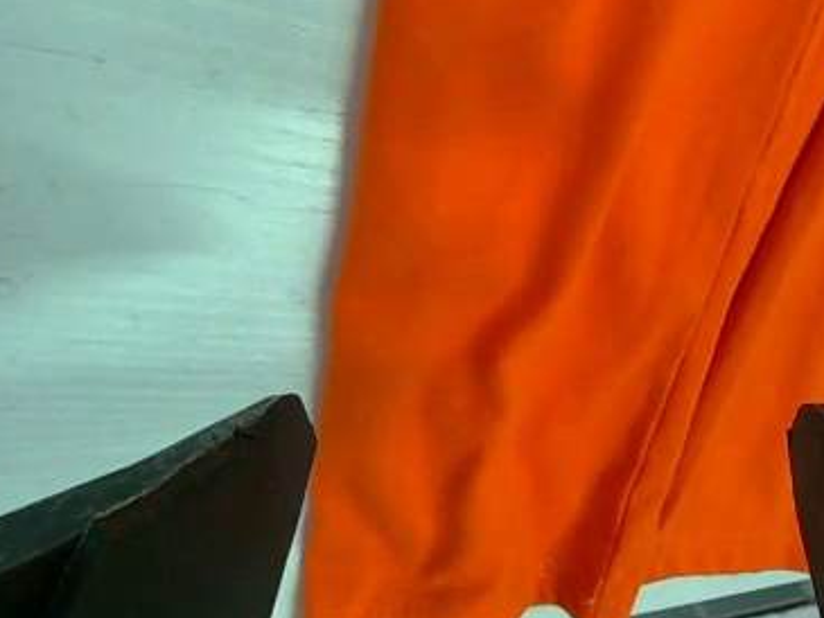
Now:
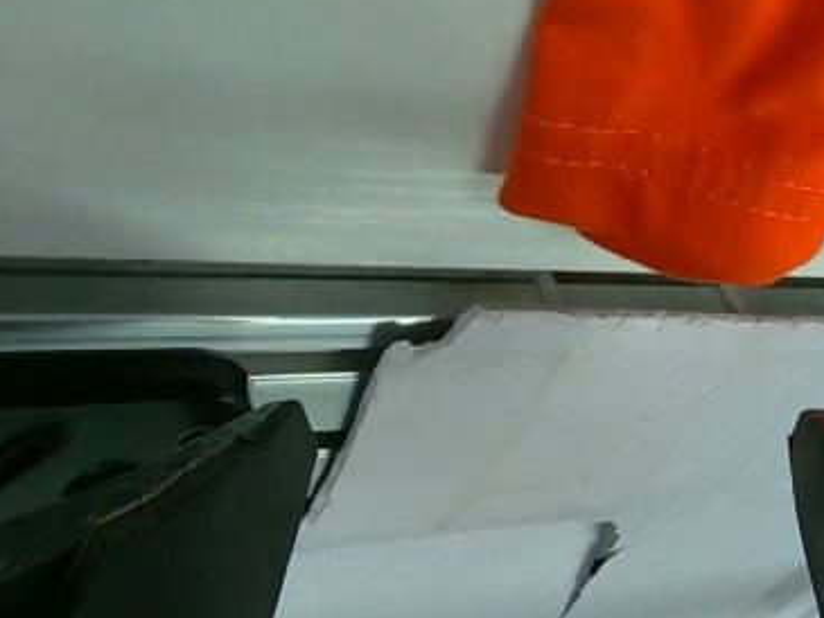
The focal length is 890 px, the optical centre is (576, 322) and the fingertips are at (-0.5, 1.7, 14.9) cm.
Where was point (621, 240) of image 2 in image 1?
out of view
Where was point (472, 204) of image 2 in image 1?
out of view
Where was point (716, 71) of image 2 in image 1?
[410, 565]
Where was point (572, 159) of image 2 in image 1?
out of view
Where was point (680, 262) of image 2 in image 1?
out of view
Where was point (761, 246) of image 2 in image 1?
out of view
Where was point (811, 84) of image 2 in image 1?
[461, 567]
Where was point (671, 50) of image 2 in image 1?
[383, 558]
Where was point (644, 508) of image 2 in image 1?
out of view
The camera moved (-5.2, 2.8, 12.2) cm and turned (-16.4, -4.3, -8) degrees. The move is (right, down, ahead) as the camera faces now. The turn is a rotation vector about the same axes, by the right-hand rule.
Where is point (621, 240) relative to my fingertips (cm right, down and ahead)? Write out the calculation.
Same point in image 1: out of view, so can't triangulate
Depth by eye ≈ 14.6 cm
Right of the camera = (x − centre x) × depth ÷ focal length = (621 − 576) × 14.6 ÷ 890 = 0.7 cm
Down from the camera = (y − centre y) × depth ÷ focal length = (240 − 322) × 14.6 ÷ 890 = -1.3 cm
Offset = (right, down, depth) − fingertips = (0.7, -1.3, 14.6) − (-0.5, 1.7, 14.9) = (1.2, -3.0, -0.3) cm
Would the fingertips close on that exact spot? no
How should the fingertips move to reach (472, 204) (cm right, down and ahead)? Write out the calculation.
Same point in image 1: out of view, so can't triangulate
Depth by eye ≈ 15.1 cm
Right of the camera = (x − centre x) × depth ÷ focal length = (472 − 576) × 15.1 ÷ 890 = -1.8 cm
Down from the camera = (y − centre y) × depth ÷ focal length = (204 − 322) × 15.1 ÷ 890 = -2.0 cm
Offset = (right, down, depth) − fingertips = (-1.8, -2.0, 15.1) − (-0.5, 1.7, 14.9) = (-1.3, -3.7, 0.2) cm
Would the fingertips close on that exact spot? no
